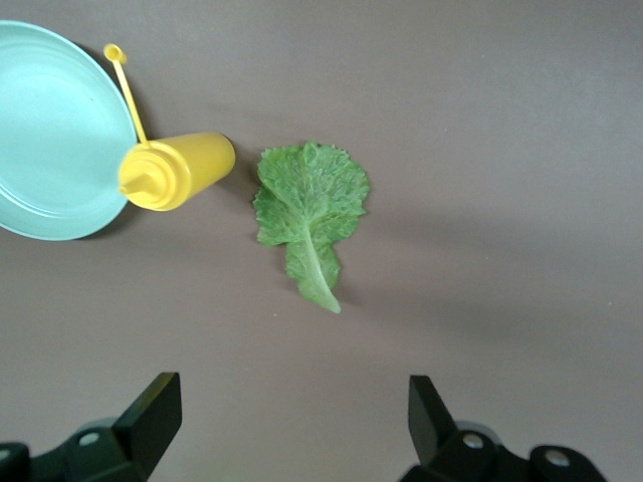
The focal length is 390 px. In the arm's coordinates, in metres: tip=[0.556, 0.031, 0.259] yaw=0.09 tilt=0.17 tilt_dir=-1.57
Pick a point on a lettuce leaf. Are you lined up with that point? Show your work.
Lettuce leaf: at (309, 208)
Spot straight below the gripper: (314, 234)
Gap right in the image ≈ -0.004 m
Gap up in the image ≈ 0.027 m
Image right, in the arm's axes = (cos(yaw), sin(yaw)) = (cos(0.09), sin(0.09)) = (0.996, 0.090)
Image up, in the arm's axes = (-sin(yaw), cos(yaw)) = (-0.090, 0.996)
Move = gap right × image right + gap up × image up = -0.004 × (0.996, 0.090) + 0.027 × (-0.090, 0.996) = (-0.006, 0.027) m
New position = tip + move = (0.556, 0.031) + (-0.006, 0.027) = (0.550, 0.058) m
Distance to move = √((-0.006)² + 0.027²) = 0.028 m
Lined up (within 0.02 m)? 0.028 ≥ 0.02, so no
